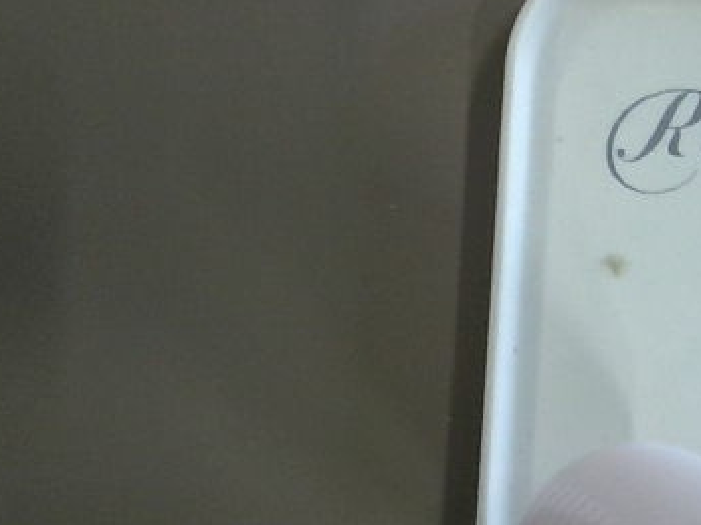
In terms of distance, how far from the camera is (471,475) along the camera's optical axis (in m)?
0.237

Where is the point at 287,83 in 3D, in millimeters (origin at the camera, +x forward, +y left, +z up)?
(231, 15, 44)

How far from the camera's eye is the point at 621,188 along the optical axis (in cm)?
23.2

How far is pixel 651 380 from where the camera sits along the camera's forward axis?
234 millimetres

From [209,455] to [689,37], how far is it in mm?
159

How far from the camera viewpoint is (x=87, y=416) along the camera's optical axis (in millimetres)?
236

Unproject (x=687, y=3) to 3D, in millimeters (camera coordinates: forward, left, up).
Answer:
(229, -86, 66)

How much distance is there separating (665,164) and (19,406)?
0.554ft

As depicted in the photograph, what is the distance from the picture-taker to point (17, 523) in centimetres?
23.8

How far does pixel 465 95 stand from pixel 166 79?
73 millimetres

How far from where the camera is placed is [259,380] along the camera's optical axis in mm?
236

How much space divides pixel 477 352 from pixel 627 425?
0.042 meters

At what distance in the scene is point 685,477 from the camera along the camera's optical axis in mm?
222

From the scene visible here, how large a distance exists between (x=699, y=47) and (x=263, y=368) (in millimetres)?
136

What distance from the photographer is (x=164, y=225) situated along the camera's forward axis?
0.766 ft

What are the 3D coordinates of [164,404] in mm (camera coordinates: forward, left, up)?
(236, 44, -34)

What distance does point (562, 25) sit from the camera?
0.752 ft

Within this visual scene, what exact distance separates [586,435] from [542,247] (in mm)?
49
